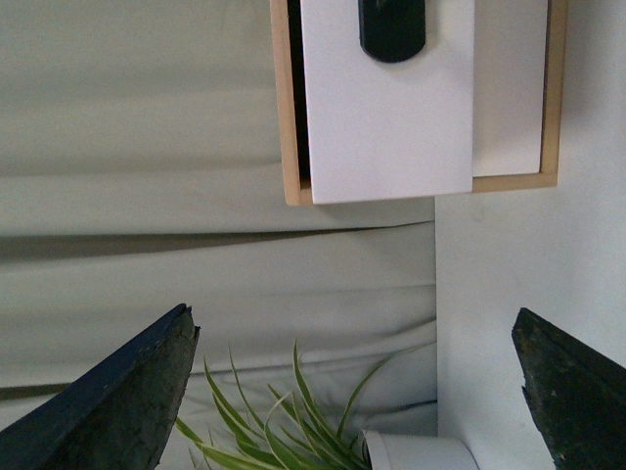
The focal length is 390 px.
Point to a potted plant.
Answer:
(283, 431)

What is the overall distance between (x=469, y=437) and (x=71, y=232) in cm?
58.8

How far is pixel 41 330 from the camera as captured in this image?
53.8 centimetres

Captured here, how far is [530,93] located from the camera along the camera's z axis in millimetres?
282

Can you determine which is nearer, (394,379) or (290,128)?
(290,128)

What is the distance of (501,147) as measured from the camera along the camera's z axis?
288mm

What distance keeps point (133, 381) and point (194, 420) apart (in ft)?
1.819

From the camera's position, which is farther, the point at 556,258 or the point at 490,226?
the point at 490,226

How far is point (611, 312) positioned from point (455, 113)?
7.62 inches

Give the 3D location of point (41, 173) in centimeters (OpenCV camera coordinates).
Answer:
(-35.2, -8.7, 50.2)

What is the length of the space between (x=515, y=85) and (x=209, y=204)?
38.1cm

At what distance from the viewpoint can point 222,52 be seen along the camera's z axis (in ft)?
1.630

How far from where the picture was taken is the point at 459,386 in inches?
20.81

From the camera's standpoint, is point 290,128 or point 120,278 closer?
point 290,128

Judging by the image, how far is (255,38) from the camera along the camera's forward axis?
49.7 cm

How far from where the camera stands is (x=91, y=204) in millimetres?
510

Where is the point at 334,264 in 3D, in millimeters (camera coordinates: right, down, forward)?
(30, 34, 553)

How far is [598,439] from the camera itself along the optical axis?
0.241 ft
